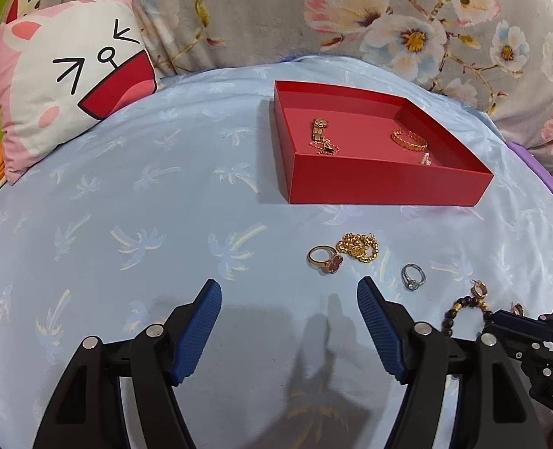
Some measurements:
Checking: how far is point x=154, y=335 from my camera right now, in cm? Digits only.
7.0
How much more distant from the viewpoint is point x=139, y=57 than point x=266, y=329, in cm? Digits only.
20.1
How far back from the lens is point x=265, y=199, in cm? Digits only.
21.0
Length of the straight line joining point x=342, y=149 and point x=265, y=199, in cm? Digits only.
13.6
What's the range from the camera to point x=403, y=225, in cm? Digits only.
19.9
